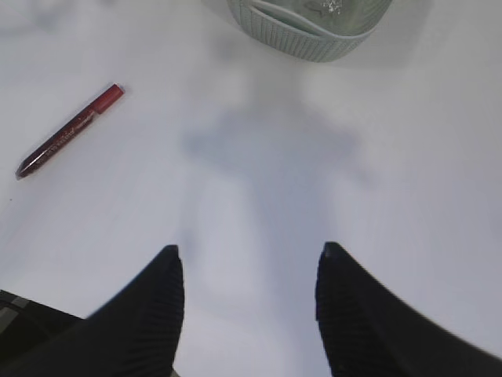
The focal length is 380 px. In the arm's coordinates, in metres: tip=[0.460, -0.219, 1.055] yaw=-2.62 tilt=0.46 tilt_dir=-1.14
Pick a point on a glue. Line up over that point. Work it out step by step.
Glue: pixel (70, 132)
Going straight down, the gripper lands at: (232, 206)
Offset right in the image ≈ -0.156 m
Offset up in the image ≈ 0.075 m
Image right, in the arm's axes = (cos(yaw), sin(yaw)) = (cos(-2.62), sin(-2.62)) = (-0.867, -0.498)
Image up, in the arm's axes = (-sin(yaw), cos(yaw)) = (0.498, -0.867)
Move = offset right * image right + offset up * image up = -0.156 * (-0.867, -0.498) + 0.075 * (0.498, -0.867) = (0.173, 0.013) m
Target = tip + move = (0.460, -0.219) + (0.173, 0.013) = (0.633, -0.206) m
Distance to move = sqrt(0.173^2 + 0.013^2) = 0.173 m
Lined up to begin with (within 0.02 m)? 0.173 >= 0.02, so no
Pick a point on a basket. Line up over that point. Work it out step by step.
Basket: pixel (302, 35)
Going straight down, the gripper lands at: (232, 206)
Offset right in the image ≈ 0.061 m
Offset up in the image ≈ 0.152 m
Image right, in the arm's axes = (cos(yaw), sin(yaw)) = (cos(-2.62), sin(-2.62)) = (-0.867, -0.498)
Image up, in the arm's axes = (-sin(yaw), cos(yaw)) = (0.498, -0.867)
Move = offset right * image right + offset up * image up = 0.061 * (-0.867, -0.498) + 0.152 * (0.498, -0.867) = (0.023, -0.162) m
Target = tip + move = (0.460, -0.219) + (0.023, -0.162) = (0.483, -0.381) m
Distance to move = sqrt(0.023^2 + (-0.162)^2) = 0.164 m
Lined up to begin with (within 0.02 m)? 0.164 >= 0.02, so no
